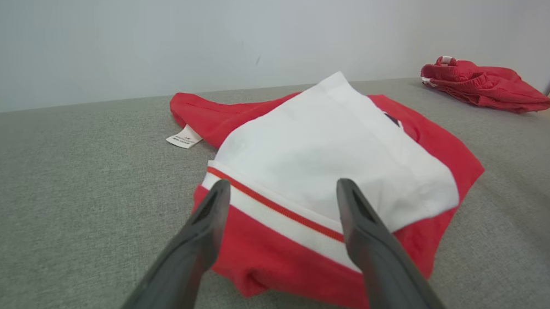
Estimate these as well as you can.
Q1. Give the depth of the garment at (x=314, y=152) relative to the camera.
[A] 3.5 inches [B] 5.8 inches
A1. [B] 5.8 inches

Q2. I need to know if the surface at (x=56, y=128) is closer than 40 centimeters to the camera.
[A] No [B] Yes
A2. [B] Yes

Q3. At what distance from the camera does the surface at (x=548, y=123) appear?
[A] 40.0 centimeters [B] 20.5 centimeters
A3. [A] 40.0 centimeters

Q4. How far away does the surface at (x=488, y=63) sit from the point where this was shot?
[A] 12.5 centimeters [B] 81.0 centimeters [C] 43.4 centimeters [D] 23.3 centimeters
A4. [B] 81.0 centimeters

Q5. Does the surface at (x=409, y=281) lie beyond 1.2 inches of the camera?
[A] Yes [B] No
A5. [A] Yes

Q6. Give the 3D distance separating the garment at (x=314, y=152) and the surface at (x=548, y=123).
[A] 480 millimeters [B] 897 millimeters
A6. [A] 480 millimeters

